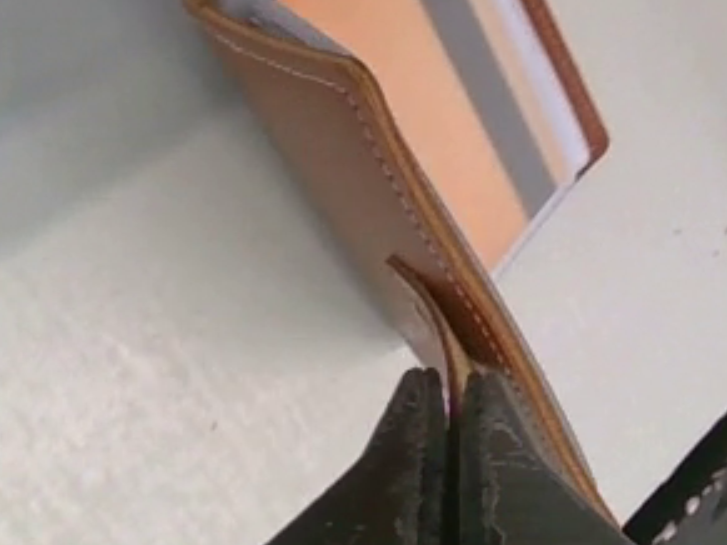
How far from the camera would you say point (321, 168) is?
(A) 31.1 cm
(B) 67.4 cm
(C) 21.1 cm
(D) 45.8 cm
C
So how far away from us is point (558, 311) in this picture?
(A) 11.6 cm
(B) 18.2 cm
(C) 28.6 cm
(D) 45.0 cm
C
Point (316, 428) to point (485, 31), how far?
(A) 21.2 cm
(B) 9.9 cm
B
